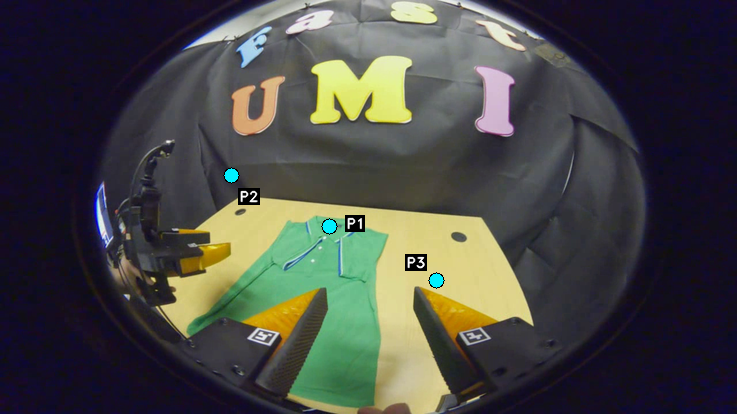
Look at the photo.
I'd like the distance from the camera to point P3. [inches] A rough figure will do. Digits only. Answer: 16
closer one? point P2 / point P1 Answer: point P1
